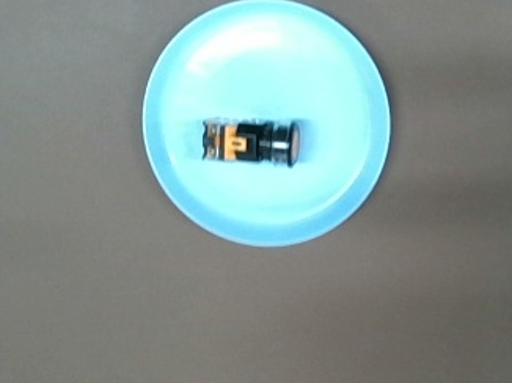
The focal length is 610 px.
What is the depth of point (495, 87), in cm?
46.6
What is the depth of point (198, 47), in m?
0.451
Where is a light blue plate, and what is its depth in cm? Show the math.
Pixel: (274, 60)
Edges: (143, 122), (388, 122)
Apparent size = 388 − 143 = 245 px
True size ≈ 18.4 cm
Distance = focal length × true size / apparent size = 610 × 18.4 / 245 = 45.8 cm
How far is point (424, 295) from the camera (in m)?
0.508
